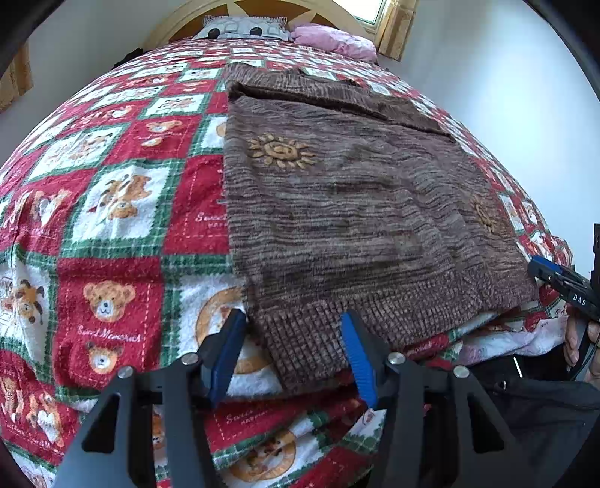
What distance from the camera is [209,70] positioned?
319 millimetres

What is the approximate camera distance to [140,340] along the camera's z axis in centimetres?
9.5

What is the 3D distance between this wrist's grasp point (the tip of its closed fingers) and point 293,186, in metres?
0.085

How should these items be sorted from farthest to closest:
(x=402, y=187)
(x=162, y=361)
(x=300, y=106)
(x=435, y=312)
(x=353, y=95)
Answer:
(x=353, y=95) > (x=300, y=106) > (x=402, y=187) > (x=435, y=312) > (x=162, y=361)

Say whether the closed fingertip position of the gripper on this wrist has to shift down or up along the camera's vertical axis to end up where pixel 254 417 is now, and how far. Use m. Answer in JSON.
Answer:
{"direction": "down", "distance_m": 0.050}

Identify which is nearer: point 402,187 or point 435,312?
point 435,312

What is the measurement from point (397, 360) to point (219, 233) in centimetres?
10.9

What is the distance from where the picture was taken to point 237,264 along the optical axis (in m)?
0.115

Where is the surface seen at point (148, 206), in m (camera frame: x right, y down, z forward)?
(-0.092, -0.031, 0.122)

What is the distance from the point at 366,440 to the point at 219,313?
113 mm

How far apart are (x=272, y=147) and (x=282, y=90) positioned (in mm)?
136

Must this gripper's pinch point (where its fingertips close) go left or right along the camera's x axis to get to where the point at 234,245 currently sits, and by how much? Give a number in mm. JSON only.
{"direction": "left", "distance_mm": 31}

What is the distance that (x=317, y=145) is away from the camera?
18.5 centimetres

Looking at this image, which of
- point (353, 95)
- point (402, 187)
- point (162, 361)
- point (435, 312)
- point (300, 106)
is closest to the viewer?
point (162, 361)

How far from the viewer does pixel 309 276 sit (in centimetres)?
12.1

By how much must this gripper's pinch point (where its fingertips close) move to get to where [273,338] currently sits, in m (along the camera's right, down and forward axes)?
(-0.009, 0.005, -0.026)

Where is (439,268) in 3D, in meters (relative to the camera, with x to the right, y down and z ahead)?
(0.105, 0.008, 0.142)

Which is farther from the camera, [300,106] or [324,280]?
[300,106]

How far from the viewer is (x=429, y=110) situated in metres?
0.528

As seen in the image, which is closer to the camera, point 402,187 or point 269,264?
point 269,264

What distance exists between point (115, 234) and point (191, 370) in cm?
9.7

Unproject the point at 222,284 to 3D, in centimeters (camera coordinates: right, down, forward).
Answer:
(-3.7, 1.5, 11.7)

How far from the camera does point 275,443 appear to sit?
99mm

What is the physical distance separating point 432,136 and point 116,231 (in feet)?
1.349

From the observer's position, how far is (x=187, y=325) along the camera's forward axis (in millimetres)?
106

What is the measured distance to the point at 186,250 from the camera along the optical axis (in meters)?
0.115

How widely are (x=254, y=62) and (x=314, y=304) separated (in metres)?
0.526
